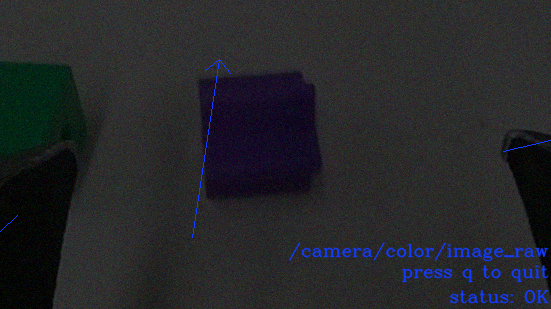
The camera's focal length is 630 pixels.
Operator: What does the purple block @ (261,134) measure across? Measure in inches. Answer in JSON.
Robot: {"answer_in": 1.2}
